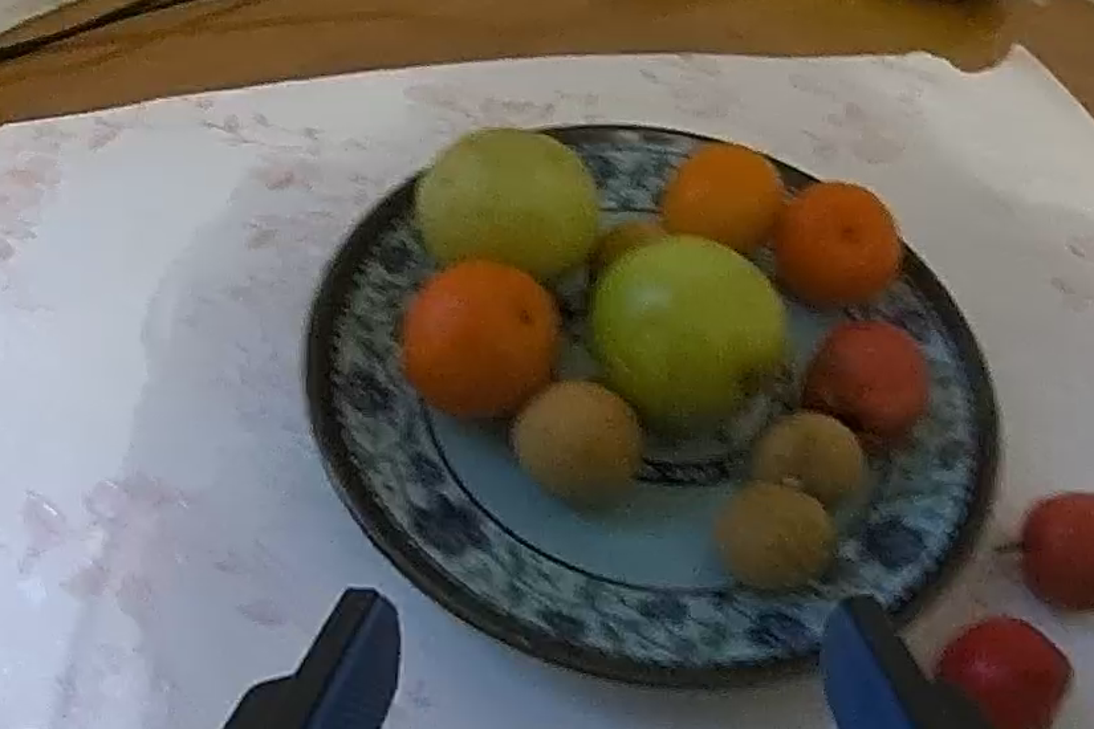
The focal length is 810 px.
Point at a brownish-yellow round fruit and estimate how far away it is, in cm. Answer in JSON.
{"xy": [576, 439], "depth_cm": 16.4}
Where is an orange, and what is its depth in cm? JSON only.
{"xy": [480, 325], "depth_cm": 16.7}
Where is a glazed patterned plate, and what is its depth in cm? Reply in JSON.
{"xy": [627, 594], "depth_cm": 16.5}
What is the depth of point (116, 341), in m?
0.19
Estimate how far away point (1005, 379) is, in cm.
22.6
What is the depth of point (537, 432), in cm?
16.6
